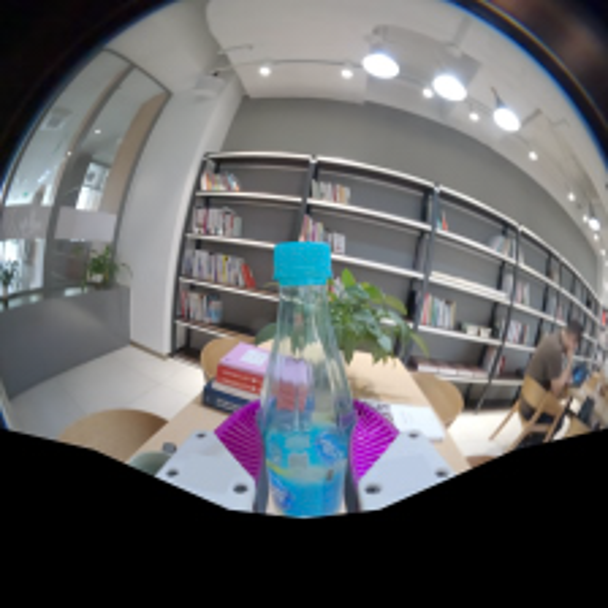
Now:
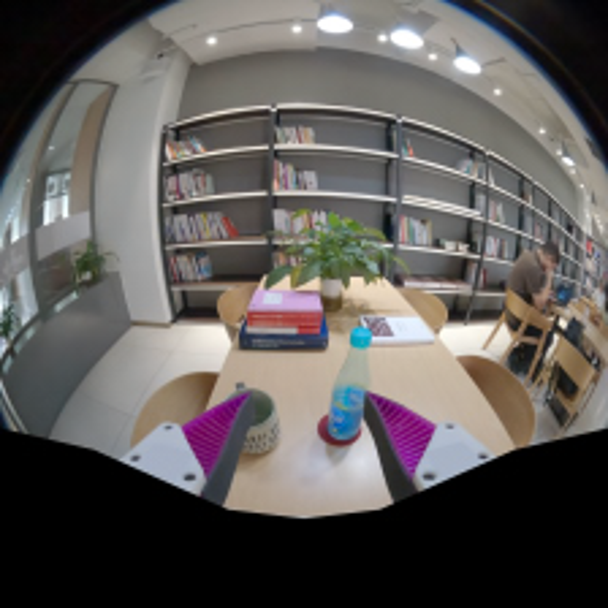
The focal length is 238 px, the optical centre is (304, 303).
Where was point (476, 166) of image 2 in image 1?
[507, 244]
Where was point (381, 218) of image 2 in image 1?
[405, 295]
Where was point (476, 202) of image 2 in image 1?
[503, 283]
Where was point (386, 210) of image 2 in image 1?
[412, 287]
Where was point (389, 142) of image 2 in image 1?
[424, 213]
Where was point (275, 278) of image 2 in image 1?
[267, 335]
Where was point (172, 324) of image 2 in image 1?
[168, 357]
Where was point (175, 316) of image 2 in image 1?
[173, 350]
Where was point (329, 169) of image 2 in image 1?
[360, 235]
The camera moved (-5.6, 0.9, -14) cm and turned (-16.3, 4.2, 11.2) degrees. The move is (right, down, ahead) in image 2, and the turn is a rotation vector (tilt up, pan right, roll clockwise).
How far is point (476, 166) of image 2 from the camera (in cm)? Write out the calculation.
Same point in image 1: (507, 244)
Lens distortion: too large to triangulate
Depth by eye ≈ 165.2 cm
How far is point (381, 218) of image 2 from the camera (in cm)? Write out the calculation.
Same point in image 1: (405, 295)
Lens distortion: too large to triangulate
Depth by eye ≈ 211.6 cm
